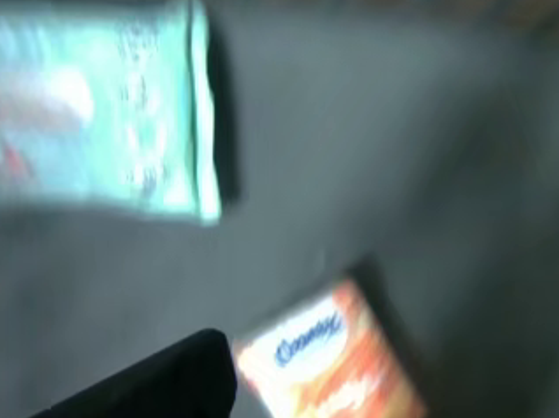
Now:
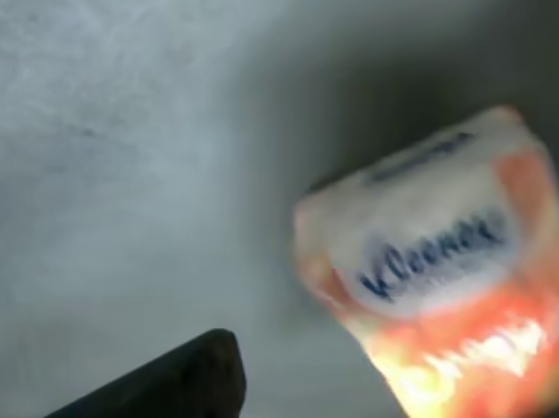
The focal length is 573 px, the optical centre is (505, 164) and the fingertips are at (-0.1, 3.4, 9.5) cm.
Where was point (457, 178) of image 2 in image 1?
[316, 303]
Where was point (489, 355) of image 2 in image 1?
[342, 403]
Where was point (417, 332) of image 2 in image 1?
[302, 390]
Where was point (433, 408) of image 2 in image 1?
out of view
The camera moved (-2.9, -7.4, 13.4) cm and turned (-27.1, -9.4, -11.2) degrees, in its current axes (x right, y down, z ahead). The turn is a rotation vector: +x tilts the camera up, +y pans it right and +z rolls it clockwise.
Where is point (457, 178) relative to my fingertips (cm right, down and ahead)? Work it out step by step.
Same point in image 1: (316, 303)
Lens distortion: small
Without the rotation = (316, 303) rotated by (27.1, 9.4, 11.2) degrees = (419, -2)
Shift in y = -2 - 178 = -180 px
Pixels from centre = -2 - 164 = -166 px
Depth = (focal length * move down - pixels from centre * move ahead) / shift = (573 * (-7.4) - (-166) * 13.4) / (-180) = (-4240.2 - (-2224.4)) / (-180) = -2015.8 / (-180) = 11.2 cm
Right of the camera = (x - centre x) * depth / focal length = (457 - 505) * 11.2 / 573 = -0.9 cm
Down from the camera = (y - centre y) * depth / focal length = (178 - 164) * 11.2 / 573 = 0.3 cm
From the fingertips = (right, down, depth) - fingertips = (-0.9, 0.3, 11.2) - (-0.1, 3.4, 9.5) = (-0.8, -3.1, 1.7) cm
Between the fingers? no
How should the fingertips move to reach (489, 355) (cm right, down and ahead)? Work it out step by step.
Same point in image 1: (342, 403)
Lens distortion: small
Without the rotation = (342, 403) rotated by (27.1, 9.4, 11.2) degrees = (434, 94)
Shift in y = 94 - 355 = -261 px
Pixels from centre = 94 - 164 = -70 px
Depth = (focal length * move down - pixels from centre * move ahead) / shift = (573 * (-7.4) - (-70) * 13.4) / (-261) = (-4240.2 - (-938)) / (-261) = -3302.2 / (-261) = 12.7 cm
Right of the camera = (x - centre x) * depth / focal length = (489 - 505) * 12.7 / 573 = -0.4 cm
Down from the camera = (y - centre y) * depth / focal length = (355 - 164) * 12.7 / 573 = 4.2 cm
From the fingertips = (right, down, depth) - fingertips = (-0.4, 4.2, 12.7) - (-0.1, 3.4, 9.5) = (-0.3, 0.8, 3.2) cm
Between the fingers? no
